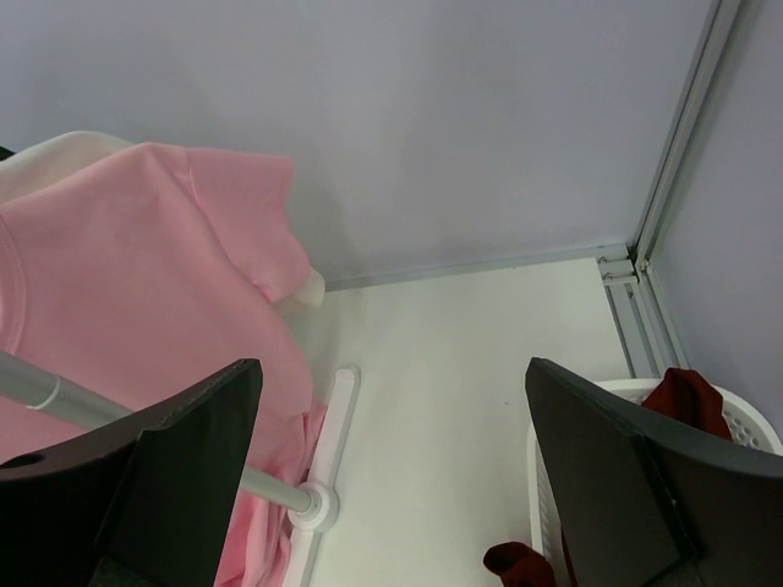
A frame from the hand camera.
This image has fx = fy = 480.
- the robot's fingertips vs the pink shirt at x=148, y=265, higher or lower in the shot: Lower
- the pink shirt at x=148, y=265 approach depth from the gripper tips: 16 cm
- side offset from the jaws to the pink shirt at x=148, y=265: Left by 18 cm
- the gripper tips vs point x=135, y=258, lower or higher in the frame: Lower
